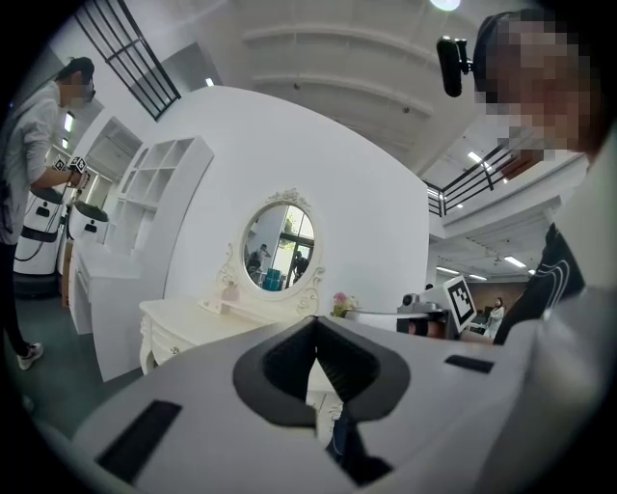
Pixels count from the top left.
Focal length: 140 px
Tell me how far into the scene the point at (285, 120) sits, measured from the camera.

About 114.7 centimeters

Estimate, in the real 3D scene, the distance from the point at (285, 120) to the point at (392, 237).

About 144.8 centimeters

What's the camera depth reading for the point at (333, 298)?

About 84.0 centimeters

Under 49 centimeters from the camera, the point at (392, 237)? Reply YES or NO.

NO

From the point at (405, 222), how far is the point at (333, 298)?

About 77.4 centimeters

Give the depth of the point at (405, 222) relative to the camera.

About 97.8 centimeters

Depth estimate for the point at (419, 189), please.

About 105.6 centimeters

